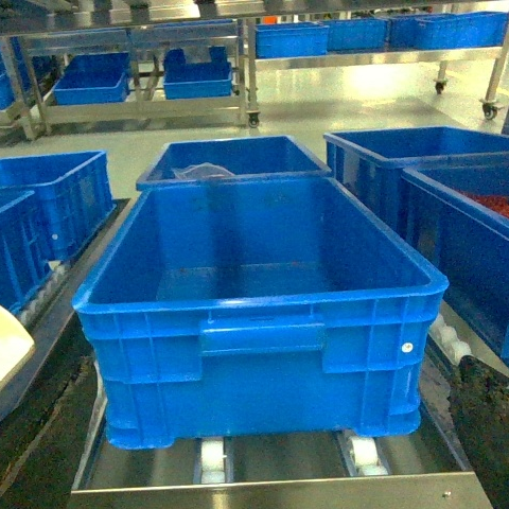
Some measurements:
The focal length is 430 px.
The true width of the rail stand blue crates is 30 cm.
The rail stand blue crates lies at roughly 34 cm from the camera.
